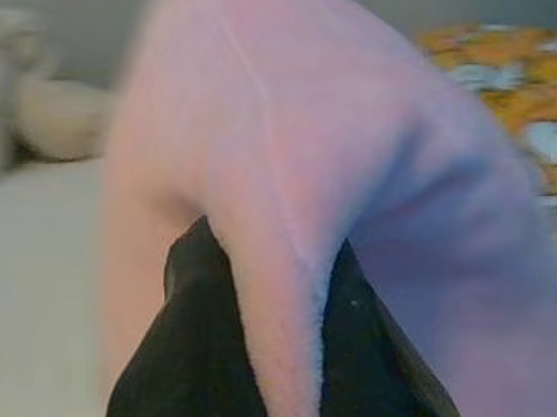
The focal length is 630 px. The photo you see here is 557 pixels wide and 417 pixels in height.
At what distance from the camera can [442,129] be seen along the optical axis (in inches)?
4.05

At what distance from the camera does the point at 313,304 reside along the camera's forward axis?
0.218ft

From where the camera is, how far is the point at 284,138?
0.084 m

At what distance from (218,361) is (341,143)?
3.6 cm

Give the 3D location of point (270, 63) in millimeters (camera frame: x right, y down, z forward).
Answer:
(-2, -28, 120)

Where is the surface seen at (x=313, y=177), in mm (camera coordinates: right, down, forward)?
(4, -4, 78)

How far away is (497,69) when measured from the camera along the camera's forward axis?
117.4 centimetres

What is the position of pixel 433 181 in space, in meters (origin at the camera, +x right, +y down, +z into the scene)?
(0.024, -0.004, 0.101)

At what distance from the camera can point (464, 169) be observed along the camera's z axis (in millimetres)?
105

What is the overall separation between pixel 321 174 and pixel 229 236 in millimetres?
14

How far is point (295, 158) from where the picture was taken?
0.080 m

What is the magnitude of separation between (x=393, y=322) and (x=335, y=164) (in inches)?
0.88

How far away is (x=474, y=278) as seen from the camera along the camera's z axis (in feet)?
0.395

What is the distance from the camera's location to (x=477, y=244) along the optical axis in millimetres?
116

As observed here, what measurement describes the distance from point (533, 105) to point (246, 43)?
3.069 feet

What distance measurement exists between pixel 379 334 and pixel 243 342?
0.045 feet

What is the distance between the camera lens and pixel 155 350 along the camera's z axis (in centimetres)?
6.4
